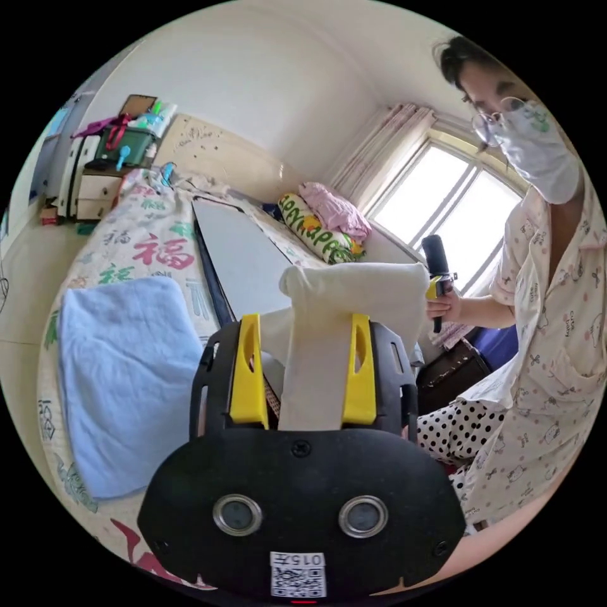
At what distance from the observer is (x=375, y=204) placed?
283.3 centimetres

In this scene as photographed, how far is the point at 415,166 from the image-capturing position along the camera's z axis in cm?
232.7

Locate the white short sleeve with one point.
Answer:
[354,284]

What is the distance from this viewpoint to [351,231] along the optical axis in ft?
7.607

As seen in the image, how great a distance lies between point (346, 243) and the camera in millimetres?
2268

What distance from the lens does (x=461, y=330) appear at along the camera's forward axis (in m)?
1.584

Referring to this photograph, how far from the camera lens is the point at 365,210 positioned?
9.201 ft

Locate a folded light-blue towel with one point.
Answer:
(126, 380)

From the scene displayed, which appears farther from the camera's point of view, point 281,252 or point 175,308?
point 281,252

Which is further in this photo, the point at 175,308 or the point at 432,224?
the point at 432,224

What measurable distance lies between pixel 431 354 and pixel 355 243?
189.5 centimetres

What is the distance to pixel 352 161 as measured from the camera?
2633mm

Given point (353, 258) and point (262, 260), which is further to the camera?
point (353, 258)

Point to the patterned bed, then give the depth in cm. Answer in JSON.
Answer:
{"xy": [152, 246], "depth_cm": 66.7}

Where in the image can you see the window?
[455,215]

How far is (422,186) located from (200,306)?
3.766 meters

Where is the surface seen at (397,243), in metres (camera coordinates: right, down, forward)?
(1.401, -1.033, 2.418)

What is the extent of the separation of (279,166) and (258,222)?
1.588 metres

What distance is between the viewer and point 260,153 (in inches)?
85.47

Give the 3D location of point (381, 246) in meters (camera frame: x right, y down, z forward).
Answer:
(1.189, -1.000, 2.565)

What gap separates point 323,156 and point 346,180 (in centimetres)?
79.8
